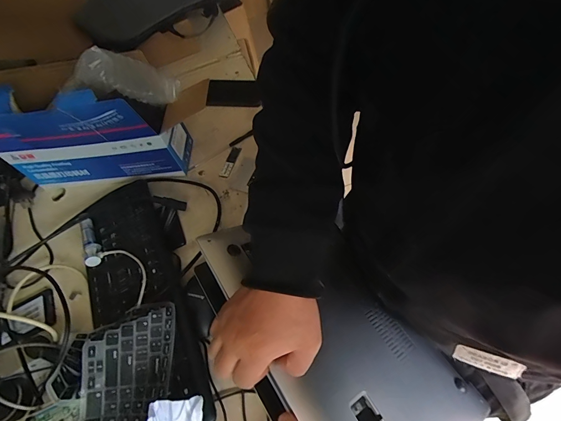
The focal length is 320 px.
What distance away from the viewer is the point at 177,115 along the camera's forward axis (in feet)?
1.73

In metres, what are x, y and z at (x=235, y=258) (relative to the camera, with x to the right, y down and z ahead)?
(-0.057, 0.061, 0.405)

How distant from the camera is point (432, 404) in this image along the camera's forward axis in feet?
1.20

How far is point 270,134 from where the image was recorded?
312 mm

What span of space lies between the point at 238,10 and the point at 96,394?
4.275 feet

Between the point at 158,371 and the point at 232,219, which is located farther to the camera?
the point at 232,219

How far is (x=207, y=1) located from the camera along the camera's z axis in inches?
30.67

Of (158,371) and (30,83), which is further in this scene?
(30,83)

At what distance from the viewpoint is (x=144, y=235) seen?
0.53 m

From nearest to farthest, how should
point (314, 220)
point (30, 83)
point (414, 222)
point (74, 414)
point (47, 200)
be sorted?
1. point (414, 222)
2. point (314, 220)
3. point (74, 414)
4. point (30, 83)
5. point (47, 200)

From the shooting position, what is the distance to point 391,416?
336mm

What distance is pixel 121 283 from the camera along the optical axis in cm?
49.9

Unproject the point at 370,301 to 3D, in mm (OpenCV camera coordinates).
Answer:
(121, 122, 430)

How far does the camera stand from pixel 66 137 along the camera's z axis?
1.698 ft

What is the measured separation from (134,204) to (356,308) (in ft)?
1.36

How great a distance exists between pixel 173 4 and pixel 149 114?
692 millimetres

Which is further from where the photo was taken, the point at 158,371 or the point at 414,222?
the point at 158,371

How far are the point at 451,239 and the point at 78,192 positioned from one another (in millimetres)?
669

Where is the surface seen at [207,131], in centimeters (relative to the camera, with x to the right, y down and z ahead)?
(-15.4, -16.6, 67.3)

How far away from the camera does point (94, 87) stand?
47.3cm

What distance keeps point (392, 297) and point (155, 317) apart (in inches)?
12.10

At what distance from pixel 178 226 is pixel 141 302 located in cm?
15.6

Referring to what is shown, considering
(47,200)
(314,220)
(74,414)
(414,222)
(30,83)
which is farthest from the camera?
(47,200)
